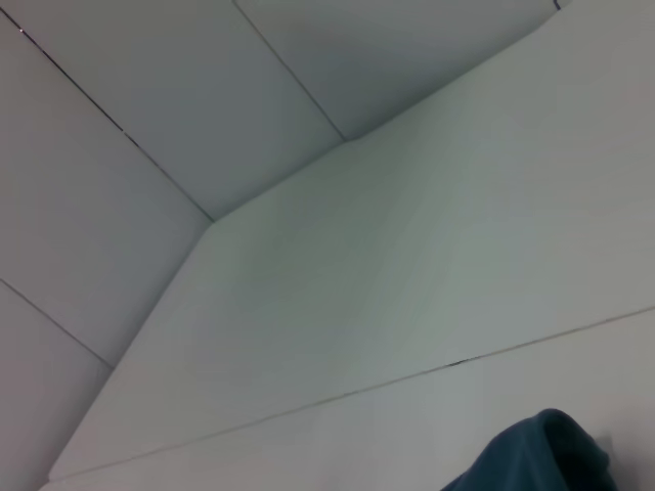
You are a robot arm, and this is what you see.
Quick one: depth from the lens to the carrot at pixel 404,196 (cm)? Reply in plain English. The camera can't see the carrot from here.
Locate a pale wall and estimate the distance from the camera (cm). 308,61, 97.5 cm
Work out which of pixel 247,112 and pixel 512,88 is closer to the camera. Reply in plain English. For pixel 247,112 versus pixel 512,88, closer to the camera is pixel 512,88.
